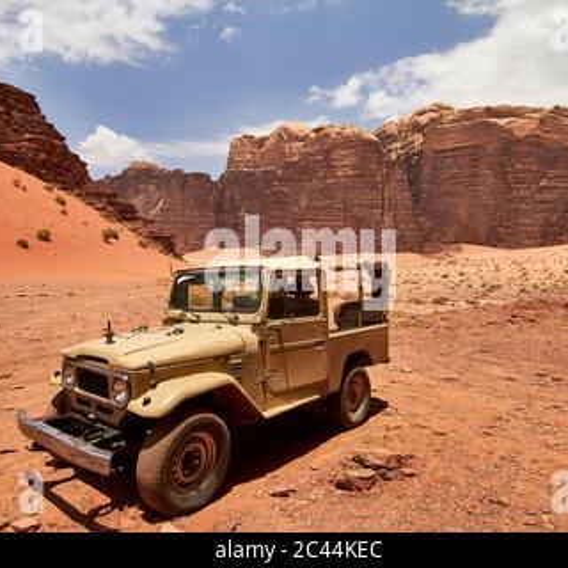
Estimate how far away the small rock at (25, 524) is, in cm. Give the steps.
Edges: (11, 525), (40, 523)
Actual span ≈ 24.0 cm
Span in the image = √((40 - 11)² + (525 - 523)²) = 29 px
Focal length ≈ 520 px
Distance from the camera = focal length × actual span / span in the image = 520 × 24.0 / 29 = 430.3 cm
